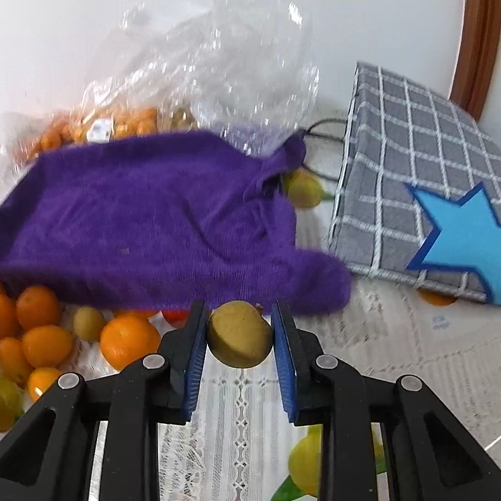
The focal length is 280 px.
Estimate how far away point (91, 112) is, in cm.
40.1
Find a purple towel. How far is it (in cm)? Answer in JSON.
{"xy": [152, 218], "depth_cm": 25.8}
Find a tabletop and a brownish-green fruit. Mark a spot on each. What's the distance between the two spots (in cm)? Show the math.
Tabletop: pixel (441, 360), depth ≈ 14.7 cm
Brownish-green fruit: pixel (240, 333), depth ≈ 9.6 cm
Gap across the image ≈ 15.2 cm
Depth gap = 14.7 − 9.6 = 5.1 cm
Total distance = √(gap across the image² + depth gap²) = √(15.2² + 5.1²) = 16.0 cm
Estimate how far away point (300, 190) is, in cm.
28.7
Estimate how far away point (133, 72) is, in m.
0.384
